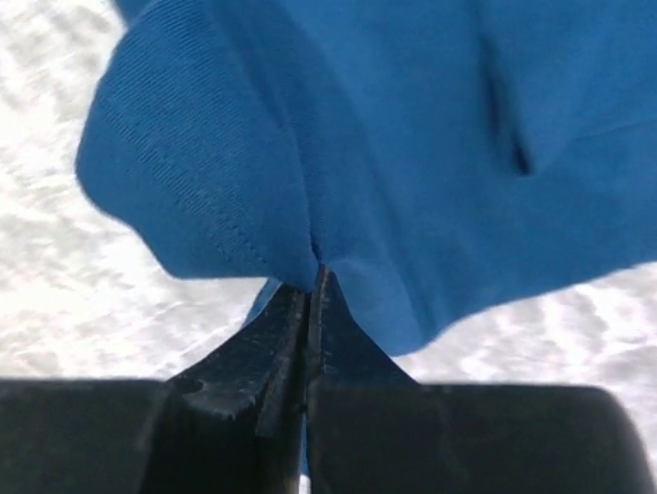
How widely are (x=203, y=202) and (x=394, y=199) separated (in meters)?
0.129

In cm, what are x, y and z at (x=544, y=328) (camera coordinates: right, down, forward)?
(11.4, 4.3, 29.5)

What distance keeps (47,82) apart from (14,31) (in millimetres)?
19

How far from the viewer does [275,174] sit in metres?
0.126

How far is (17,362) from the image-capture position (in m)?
0.239

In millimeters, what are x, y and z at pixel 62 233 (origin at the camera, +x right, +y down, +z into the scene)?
(-104, -5, 216)

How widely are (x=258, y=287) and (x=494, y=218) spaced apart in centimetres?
11.0

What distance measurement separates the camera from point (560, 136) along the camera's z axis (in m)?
0.223

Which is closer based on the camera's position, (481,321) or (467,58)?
(467,58)

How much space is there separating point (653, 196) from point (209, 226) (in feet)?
0.757

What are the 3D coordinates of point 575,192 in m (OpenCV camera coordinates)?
(0.111, -0.024, 0.245)

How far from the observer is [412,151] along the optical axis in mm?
227

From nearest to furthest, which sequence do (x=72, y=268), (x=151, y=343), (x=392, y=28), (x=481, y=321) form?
(x=392, y=28)
(x=72, y=268)
(x=151, y=343)
(x=481, y=321)

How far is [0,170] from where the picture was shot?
0.200 metres

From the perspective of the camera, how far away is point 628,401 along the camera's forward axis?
0.338 m

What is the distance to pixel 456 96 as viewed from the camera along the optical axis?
0.715 ft

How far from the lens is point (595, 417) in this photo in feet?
0.108

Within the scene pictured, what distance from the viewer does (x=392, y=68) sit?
21.0cm

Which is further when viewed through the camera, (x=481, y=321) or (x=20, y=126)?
(x=481, y=321)

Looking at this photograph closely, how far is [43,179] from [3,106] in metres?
0.029

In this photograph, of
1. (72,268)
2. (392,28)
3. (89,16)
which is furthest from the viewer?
(72,268)

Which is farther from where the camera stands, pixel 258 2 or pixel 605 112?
pixel 605 112

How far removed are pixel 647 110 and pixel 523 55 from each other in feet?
0.239
